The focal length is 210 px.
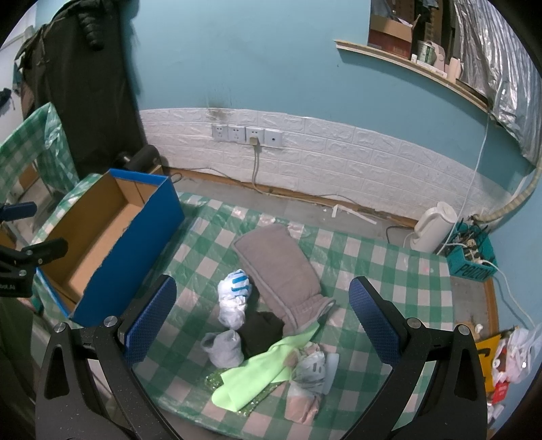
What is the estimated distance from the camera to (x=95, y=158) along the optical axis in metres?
0.770

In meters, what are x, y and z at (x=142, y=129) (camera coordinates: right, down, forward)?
(-0.712, -0.535, 1.017)

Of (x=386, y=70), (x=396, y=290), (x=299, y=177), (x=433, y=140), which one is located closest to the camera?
(x=396, y=290)

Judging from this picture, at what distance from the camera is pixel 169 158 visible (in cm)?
113.0

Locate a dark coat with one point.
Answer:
(85, 85)

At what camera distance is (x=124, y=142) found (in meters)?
0.922

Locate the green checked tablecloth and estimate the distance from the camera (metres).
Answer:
(379,271), 0.354 metres

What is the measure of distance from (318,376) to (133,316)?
242 mm

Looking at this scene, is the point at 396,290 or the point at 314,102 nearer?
the point at 396,290

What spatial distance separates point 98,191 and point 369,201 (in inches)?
41.27

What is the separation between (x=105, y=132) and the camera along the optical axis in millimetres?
775

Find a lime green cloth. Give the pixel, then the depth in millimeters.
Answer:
[261, 369], 235 millimeters

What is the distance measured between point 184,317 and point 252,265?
145mm

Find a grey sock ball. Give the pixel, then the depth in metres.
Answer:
[224, 349], 0.224 metres

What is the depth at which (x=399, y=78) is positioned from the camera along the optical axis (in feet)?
1.578

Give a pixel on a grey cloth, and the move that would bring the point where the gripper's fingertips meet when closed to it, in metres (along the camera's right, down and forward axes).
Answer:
(281, 267), offset (0.029, 0.039, 0.188)

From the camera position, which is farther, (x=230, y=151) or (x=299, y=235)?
(x=230, y=151)

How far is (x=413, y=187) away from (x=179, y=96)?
3.820ft

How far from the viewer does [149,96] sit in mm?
847

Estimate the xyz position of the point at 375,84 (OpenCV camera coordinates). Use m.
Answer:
(0.398, -0.471, 0.541)

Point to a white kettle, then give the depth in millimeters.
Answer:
(434,227), 656 millimeters

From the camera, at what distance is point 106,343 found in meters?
0.049

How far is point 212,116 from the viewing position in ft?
2.811
